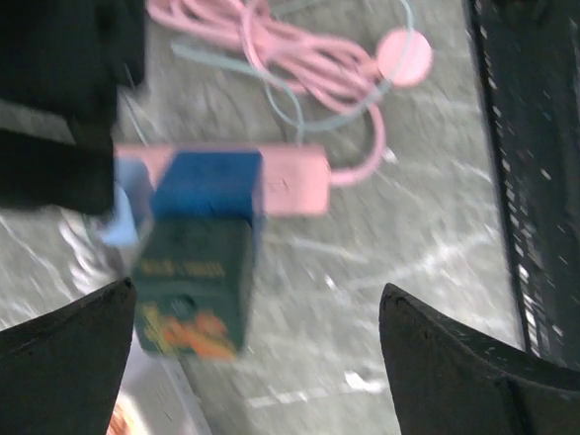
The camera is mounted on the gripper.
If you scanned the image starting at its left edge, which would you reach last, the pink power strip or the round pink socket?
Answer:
the round pink socket
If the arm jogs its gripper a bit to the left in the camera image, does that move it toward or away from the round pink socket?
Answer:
away from
